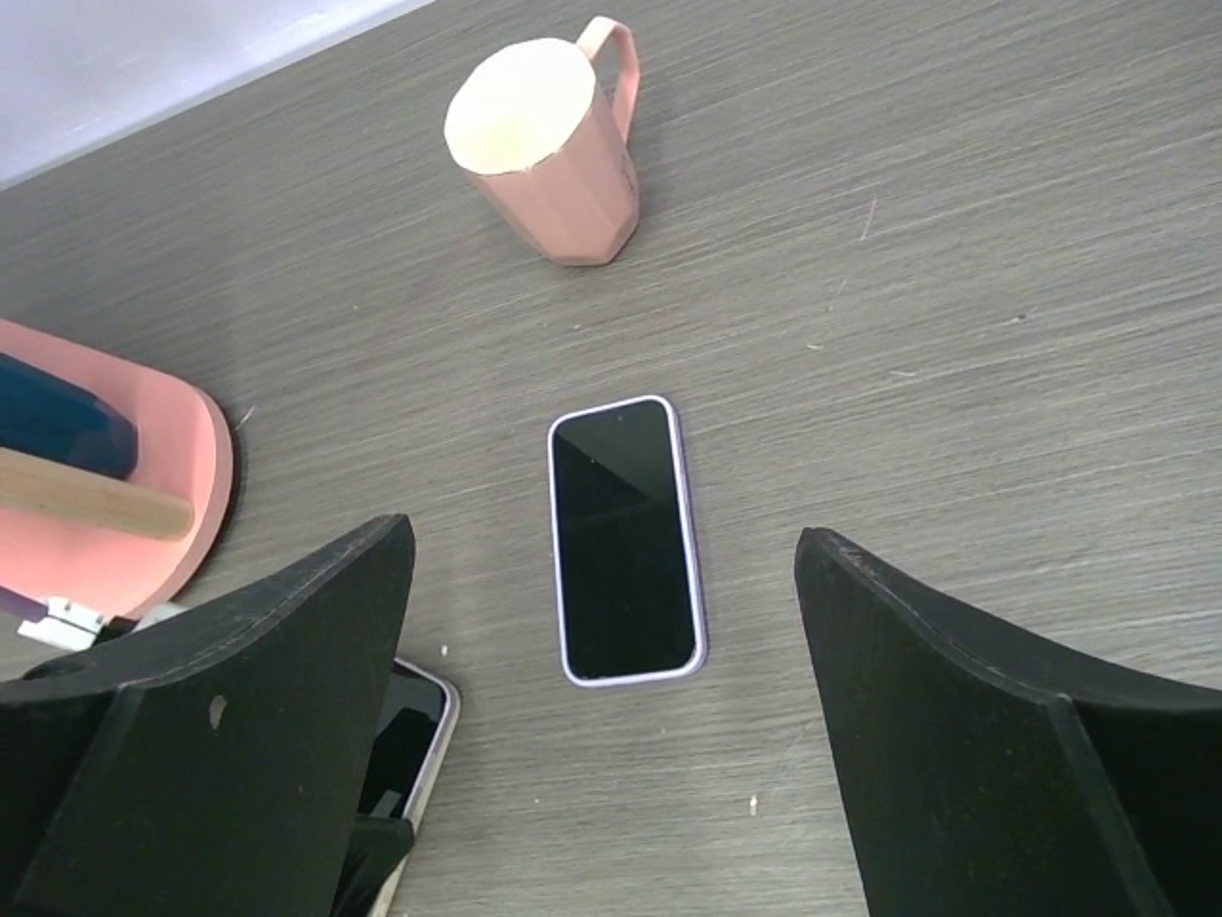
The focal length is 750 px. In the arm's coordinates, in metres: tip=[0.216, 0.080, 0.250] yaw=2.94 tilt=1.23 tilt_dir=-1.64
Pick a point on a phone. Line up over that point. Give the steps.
Phone: at (631, 610)
Going straight down, the gripper lands at: (781, 648)
Offset right in the picture: about -0.072 m
Offset up in the picture: about 0.019 m
Picture right, in the arm's axes = (cos(yaw), sin(yaw)) = (cos(2.94), sin(2.94)) = (-0.980, 0.200)
Picture up, in the arm's axes = (-sin(yaw), cos(yaw)) = (-0.200, -0.980)
Move = offset right * picture right + offset up * picture up = -0.072 * (-0.980, 0.200) + 0.019 * (-0.200, -0.980) = (0.067, -0.033) m
New position = tip + move = (0.216, 0.080) + (0.067, -0.033) = (0.283, 0.047) m
Length of the move = sqrt(0.067^2 + (-0.033)^2) = 0.075 m
Lined up before the move (within 0.02 m)? 0.075 >= 0.02, so no
